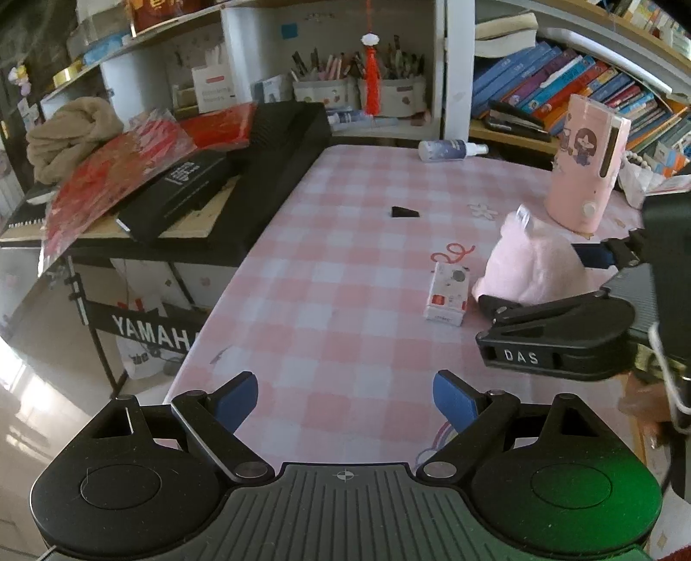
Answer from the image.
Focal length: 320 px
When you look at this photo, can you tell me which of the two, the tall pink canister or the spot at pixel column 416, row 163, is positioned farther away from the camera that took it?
the spot at pixel column 416, row 163
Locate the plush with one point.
column 536, row 263
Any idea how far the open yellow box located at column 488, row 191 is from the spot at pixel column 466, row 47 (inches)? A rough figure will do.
open yellow box not found
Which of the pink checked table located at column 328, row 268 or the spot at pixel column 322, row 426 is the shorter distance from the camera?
the spot at pixel column 322, row 426
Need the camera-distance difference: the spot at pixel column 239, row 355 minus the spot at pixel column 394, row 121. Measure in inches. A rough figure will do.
roughly -13 in
